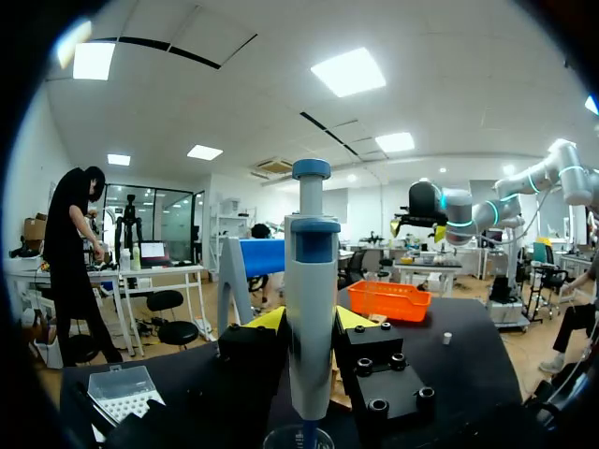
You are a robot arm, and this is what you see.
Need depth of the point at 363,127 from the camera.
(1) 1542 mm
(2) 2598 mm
2
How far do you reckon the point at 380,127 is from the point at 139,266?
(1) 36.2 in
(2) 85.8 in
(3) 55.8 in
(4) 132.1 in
4
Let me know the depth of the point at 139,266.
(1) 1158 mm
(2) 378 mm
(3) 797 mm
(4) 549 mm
1
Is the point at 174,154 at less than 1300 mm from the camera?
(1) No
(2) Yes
1
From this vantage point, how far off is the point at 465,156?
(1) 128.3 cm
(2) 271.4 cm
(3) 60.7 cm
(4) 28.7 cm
2
